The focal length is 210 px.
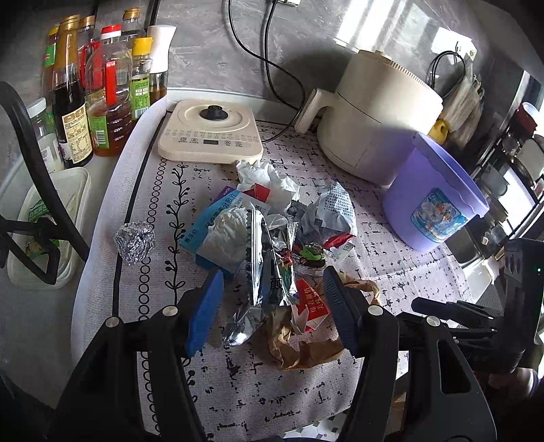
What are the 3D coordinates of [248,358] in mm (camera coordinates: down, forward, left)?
(127, 157, 21)

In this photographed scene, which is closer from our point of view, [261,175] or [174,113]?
[261,175]

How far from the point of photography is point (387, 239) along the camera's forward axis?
12.61 inches

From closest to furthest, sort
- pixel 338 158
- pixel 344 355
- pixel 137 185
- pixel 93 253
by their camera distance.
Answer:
pixel 93 253 → pixel 344 355 → pixel 137 185 → pixel 338 158

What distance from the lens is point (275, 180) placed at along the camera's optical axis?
0.30 meters

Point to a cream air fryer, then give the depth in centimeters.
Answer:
[377,112], 30.2 centimeters

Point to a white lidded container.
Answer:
(72, 190)

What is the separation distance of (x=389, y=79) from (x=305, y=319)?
0.38 m

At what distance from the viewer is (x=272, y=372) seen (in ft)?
0.51

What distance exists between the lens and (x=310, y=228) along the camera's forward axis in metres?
0.23

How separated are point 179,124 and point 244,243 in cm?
26.1

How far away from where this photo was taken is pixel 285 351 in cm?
15.3

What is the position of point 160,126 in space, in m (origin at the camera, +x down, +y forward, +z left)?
(-0.179, 0.342, 0.219)

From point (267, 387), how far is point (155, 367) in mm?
150

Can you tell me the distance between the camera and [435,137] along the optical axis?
525mm

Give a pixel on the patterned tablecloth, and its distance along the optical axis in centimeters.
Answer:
[289, 384], 14.9 centimeters

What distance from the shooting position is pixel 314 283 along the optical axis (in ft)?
0.74

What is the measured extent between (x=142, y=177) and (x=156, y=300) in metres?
0.18

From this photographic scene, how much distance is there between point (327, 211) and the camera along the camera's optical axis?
206mm

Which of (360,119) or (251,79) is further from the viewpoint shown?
(251,79)
